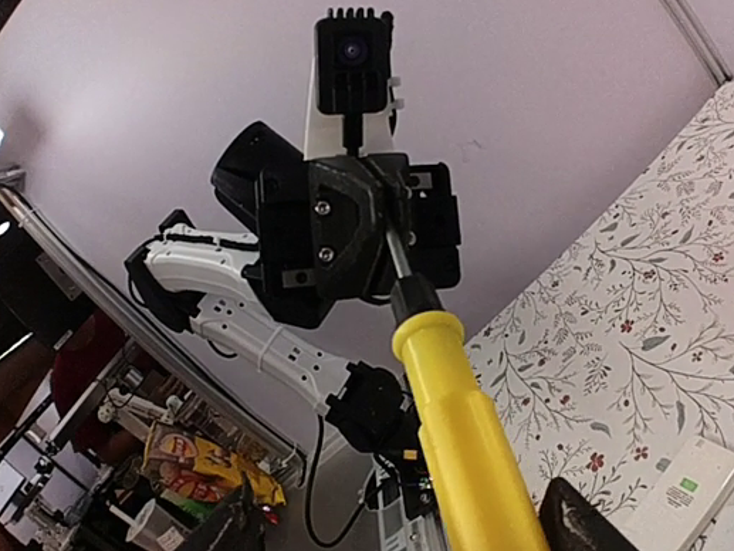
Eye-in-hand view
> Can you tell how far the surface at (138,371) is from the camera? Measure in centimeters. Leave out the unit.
92.9
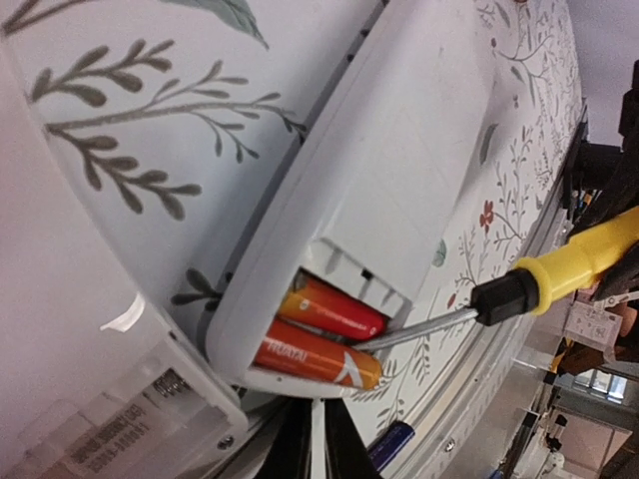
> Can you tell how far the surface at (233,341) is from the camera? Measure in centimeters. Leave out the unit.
6.0
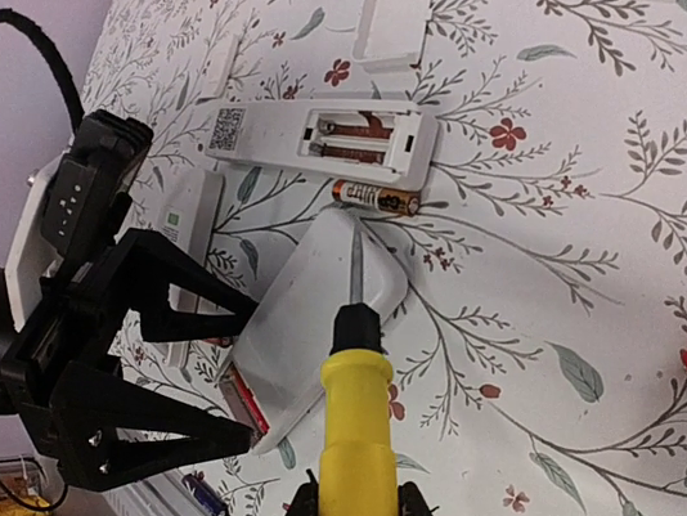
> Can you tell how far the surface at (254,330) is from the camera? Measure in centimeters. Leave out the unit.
21.5
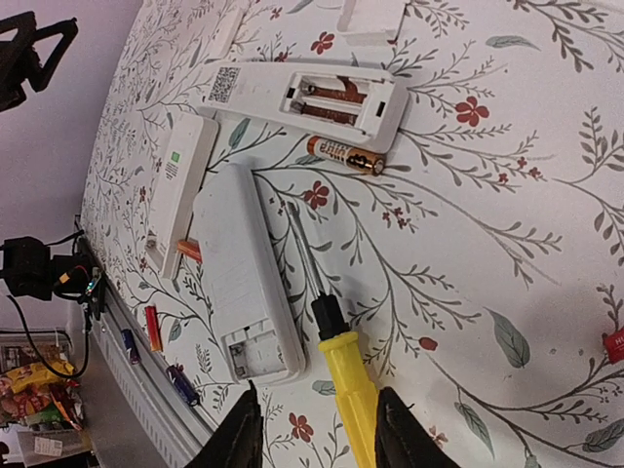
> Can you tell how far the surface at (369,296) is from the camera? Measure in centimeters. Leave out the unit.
15.0
